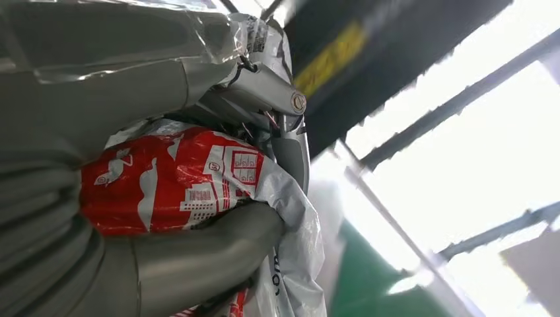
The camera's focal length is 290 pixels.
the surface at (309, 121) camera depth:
326 mm
